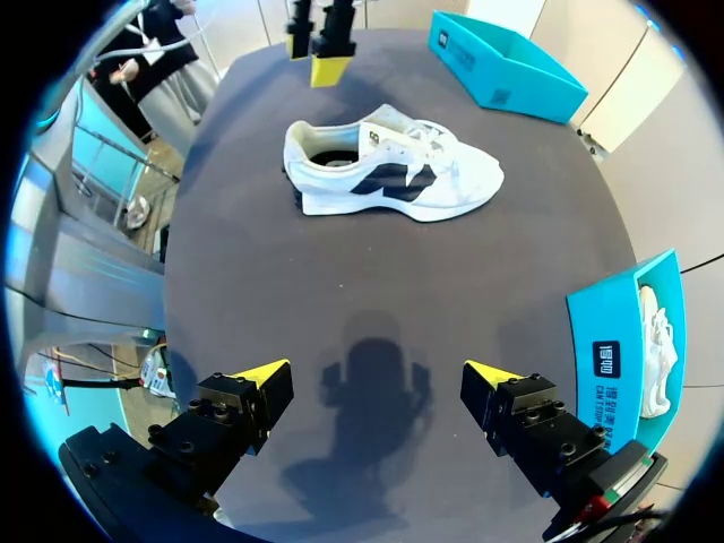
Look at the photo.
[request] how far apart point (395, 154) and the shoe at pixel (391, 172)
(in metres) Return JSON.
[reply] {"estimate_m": 0.02}
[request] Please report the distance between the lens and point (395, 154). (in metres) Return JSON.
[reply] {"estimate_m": 0.23}
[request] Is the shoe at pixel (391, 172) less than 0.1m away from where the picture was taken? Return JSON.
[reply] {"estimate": false}
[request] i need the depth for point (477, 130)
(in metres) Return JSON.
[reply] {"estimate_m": 0.36}
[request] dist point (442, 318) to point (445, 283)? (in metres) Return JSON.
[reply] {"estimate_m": 0.04}
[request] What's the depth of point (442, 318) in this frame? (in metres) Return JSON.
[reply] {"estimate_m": 0.28}
